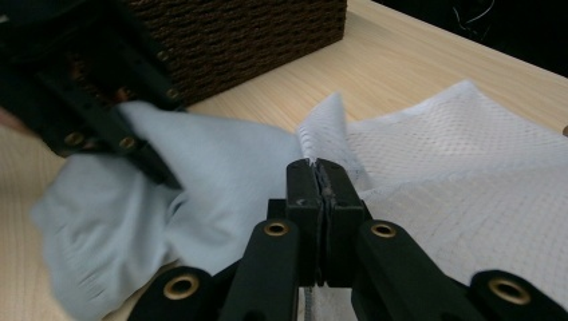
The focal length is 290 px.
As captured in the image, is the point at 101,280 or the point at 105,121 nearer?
the point at 105,121

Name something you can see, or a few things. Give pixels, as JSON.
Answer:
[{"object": "mesh", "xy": [436, 174]}]

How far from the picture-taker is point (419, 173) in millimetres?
248

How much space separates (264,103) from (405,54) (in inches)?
7.89

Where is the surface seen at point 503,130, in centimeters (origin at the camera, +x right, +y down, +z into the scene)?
(20.8, -2.9, 27.4)

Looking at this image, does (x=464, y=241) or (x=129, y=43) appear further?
(x=464, y=241)

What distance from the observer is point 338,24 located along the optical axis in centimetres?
39.0

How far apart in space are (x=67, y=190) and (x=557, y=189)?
35.2 cm

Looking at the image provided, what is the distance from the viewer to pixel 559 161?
0.245 meters

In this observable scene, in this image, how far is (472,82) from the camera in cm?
32.9

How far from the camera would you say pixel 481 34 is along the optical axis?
4.164 feet

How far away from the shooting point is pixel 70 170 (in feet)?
0.572

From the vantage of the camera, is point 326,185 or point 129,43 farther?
point 129,43

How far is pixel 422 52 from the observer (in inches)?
14.88

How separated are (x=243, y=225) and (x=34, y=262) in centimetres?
20.1

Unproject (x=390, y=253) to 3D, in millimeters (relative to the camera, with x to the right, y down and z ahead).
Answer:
(22, 20, 61)

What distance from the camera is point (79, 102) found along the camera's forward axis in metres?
0.132

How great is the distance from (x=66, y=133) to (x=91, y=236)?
0.074 m
